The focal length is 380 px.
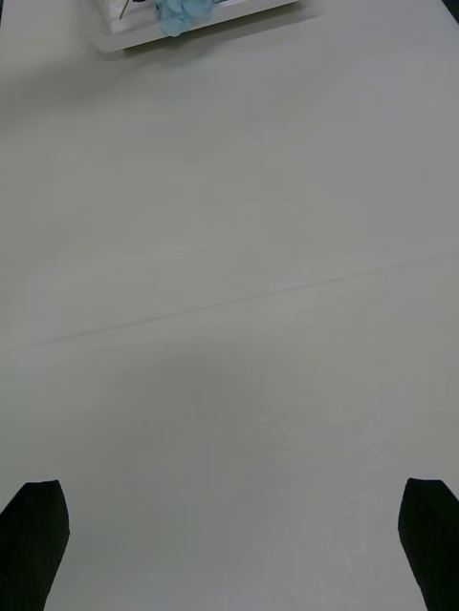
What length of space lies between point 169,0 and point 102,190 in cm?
29.5

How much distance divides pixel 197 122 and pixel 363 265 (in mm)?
314

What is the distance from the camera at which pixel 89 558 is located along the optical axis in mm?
331

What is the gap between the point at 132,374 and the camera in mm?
393

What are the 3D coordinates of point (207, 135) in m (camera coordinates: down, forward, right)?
(-0.237, 0.516, -0.023)

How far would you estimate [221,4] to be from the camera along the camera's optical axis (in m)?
0.574

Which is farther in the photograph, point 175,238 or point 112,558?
point 175,238

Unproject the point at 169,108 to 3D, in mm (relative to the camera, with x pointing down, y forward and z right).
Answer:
(-293, 551, -81)

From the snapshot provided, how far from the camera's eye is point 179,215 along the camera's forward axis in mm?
468

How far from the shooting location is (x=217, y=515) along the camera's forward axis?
33.0cm

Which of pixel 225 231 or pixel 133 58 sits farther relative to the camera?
pixel 133 58

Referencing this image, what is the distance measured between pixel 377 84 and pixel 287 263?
0.995 ft

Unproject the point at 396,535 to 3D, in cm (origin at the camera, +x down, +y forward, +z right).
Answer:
(18.7, 30.4, 14.1)

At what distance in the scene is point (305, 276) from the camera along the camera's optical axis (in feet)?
1.342

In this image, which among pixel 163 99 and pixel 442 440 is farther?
pixel 163 99

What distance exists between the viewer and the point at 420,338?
365mm

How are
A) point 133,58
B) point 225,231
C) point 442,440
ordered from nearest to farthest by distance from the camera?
point 442,440 → point 225,231 → point 133,58

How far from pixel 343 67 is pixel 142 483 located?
0.593m

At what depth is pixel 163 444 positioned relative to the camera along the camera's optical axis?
0.361 meters

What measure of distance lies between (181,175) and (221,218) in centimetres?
9.3

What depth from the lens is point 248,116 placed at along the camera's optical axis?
0.519m

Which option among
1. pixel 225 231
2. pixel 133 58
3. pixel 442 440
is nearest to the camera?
pixel 442 440

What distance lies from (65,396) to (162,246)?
7.87 inches
